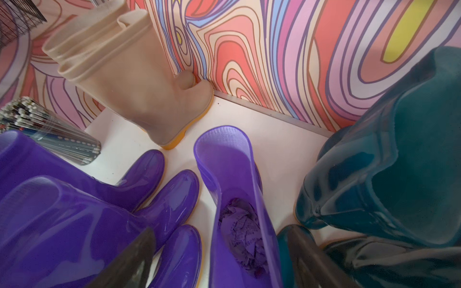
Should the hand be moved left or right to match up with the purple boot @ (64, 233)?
left
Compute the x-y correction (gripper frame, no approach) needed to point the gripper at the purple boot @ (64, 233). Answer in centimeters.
left: 16 cm, then down: 6 cm
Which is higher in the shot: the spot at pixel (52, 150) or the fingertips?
the spot at pixel (52, 150)
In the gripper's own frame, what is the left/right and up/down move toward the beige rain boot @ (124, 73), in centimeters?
left: 17 cm, then up: 7 cm
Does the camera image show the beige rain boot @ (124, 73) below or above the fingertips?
above
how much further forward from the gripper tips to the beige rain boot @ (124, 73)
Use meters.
0.23 m
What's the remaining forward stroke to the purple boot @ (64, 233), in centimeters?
4 cm
